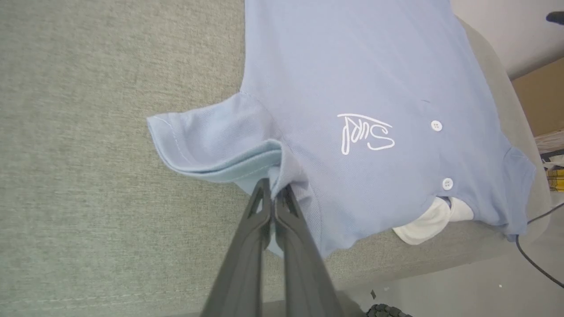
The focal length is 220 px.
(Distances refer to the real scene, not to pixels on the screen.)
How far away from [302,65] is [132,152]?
149 millimetres

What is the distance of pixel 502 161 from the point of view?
30.2 cm

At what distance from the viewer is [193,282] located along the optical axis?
14.8 cm

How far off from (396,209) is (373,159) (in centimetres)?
4.8

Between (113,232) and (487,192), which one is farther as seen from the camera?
(487,192)

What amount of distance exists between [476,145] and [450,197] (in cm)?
10.2

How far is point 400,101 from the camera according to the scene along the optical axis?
0.739 ft

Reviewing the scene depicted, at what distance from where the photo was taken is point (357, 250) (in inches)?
8.03

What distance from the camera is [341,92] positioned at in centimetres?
19.9

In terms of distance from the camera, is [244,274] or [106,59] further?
[106,59]

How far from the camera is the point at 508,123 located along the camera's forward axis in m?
0.393

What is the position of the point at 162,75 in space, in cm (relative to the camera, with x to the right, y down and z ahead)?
(-8.1, -6.3, 14.4)

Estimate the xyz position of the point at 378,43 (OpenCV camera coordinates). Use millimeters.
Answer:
(106, -138, 233)

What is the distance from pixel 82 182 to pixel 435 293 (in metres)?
0.976

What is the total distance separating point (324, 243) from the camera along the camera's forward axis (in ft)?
0.528

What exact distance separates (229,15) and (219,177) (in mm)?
137

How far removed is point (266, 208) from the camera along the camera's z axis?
0.085 m

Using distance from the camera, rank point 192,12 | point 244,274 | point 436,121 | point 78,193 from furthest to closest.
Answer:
point 436,121 > point 192,12 > point 78,193 > point 244,274

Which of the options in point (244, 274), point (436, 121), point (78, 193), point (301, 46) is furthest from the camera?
point (436, 121)

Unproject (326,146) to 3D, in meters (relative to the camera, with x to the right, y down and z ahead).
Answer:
(0.037, -0.018, 0.180)

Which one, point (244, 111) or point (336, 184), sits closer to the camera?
point (244, 111)

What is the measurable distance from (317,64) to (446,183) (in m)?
0.179

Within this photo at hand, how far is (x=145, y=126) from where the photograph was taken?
13.7 centimetres
